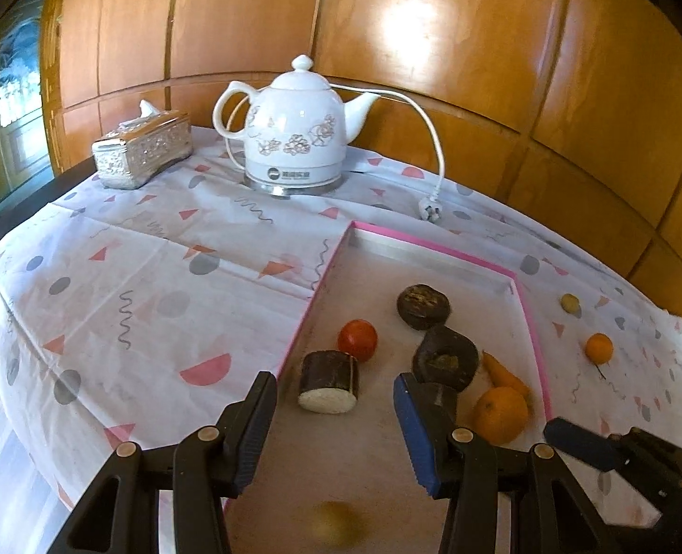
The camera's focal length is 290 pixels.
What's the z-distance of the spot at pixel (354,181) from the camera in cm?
43.6 cm
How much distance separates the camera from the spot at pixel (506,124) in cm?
37.1 cm
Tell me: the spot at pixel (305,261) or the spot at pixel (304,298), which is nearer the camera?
the spot at pixel (304,298)
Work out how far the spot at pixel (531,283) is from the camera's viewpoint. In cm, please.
32.1 cm
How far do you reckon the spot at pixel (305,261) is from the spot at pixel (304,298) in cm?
4.9 cm
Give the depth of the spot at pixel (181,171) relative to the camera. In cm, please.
41.1 cm
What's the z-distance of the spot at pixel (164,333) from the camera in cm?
18.8 cm
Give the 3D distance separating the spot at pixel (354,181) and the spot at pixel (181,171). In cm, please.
29.1 cm
